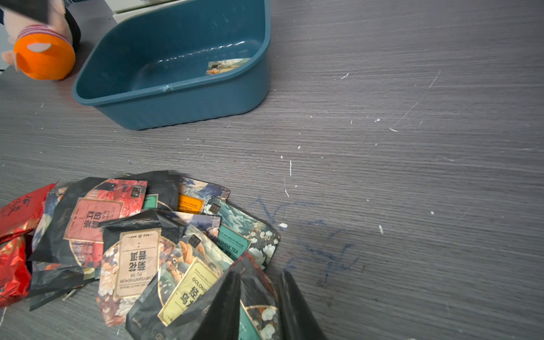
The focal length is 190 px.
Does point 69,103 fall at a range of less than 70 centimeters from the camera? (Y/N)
Y

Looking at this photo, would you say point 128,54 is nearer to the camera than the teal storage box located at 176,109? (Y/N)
N

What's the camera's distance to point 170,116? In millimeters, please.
234 millimeters

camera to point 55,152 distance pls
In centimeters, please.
28.6 centimeters

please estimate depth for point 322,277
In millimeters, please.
150 millimeters

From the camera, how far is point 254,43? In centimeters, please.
28.6 centimeters

